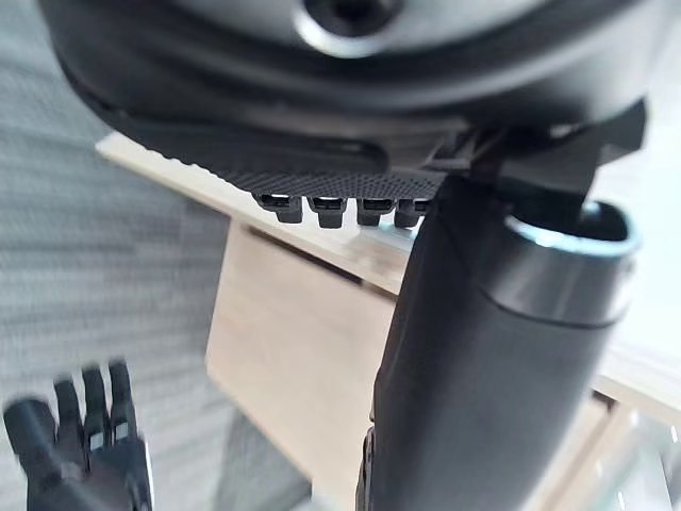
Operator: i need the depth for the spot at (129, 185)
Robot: approx. 64.0 cm
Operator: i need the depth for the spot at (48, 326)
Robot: approx. 63.4 cm
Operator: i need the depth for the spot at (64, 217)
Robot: approx. 58.4 cm
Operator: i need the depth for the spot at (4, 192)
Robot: approx. 50.7 cm
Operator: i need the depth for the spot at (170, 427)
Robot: approx. 98.3 cm
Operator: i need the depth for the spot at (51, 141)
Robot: approx. 52.7 cm
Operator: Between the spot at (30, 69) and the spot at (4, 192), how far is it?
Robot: approx. 19.9 cm
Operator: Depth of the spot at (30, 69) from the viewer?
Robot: approx. 47.2 cm
